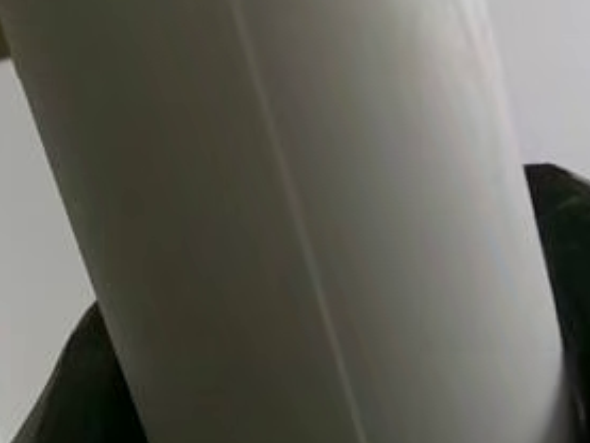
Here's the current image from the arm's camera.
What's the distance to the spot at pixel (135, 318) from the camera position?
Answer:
Somewhere near 61 millimeters.
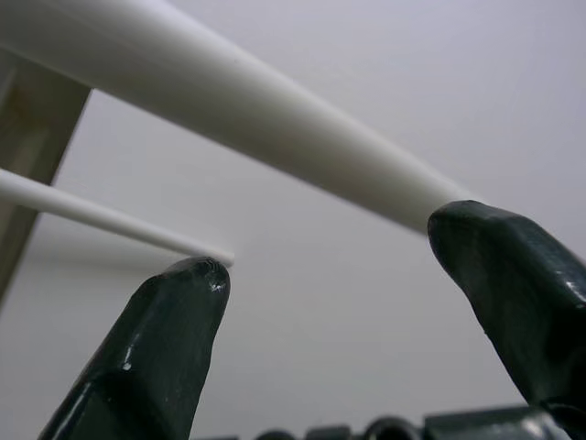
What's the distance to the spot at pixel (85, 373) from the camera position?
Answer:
Somewhere near 61 millimeters.
